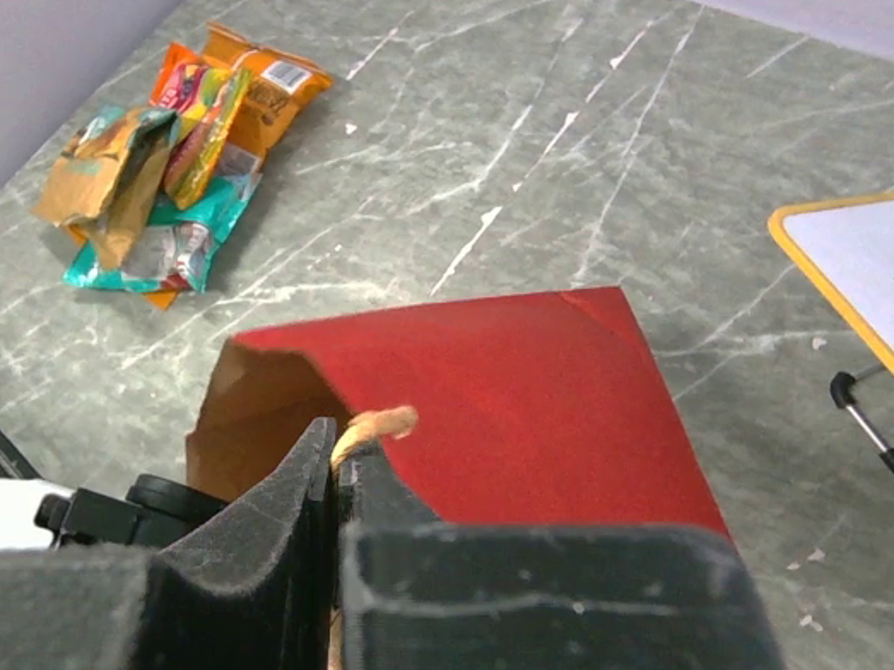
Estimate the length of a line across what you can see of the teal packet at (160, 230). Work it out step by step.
Actual span ≈ 8.4 cm
Edge pixels: (159, 196), (163, 290)
Apparent span = √((163 − 159)² + (290 − 196)²) = 94 px
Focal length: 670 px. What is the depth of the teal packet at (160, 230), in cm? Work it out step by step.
Distance from the camera = focal length × actual span / apparent span = 670 × 8.4 / 94 = 59.9 cm
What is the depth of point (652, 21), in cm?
61.5
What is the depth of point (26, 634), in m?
0.04
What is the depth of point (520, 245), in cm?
56.0
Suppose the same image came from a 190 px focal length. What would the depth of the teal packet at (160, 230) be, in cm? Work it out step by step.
Distance from the camera = focal length × actual span / apparent span = 190 × 8.4 / 94 = 17.0 cm
